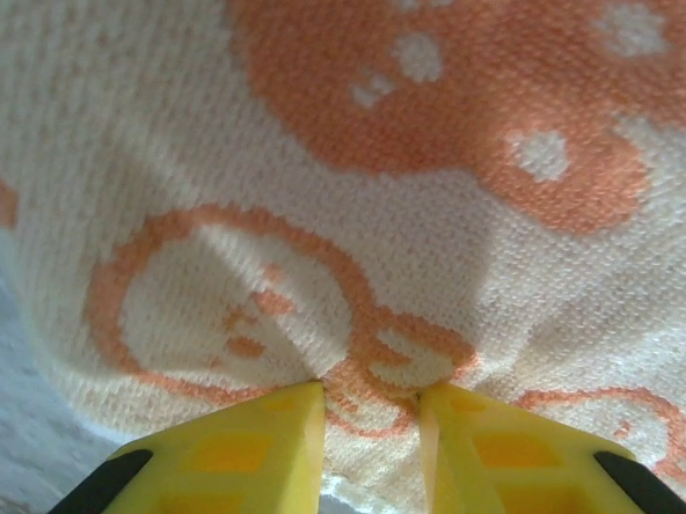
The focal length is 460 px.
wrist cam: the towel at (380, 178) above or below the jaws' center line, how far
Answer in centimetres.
4.5 cm up

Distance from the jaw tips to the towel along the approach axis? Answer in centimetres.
roughly 1.1 cm

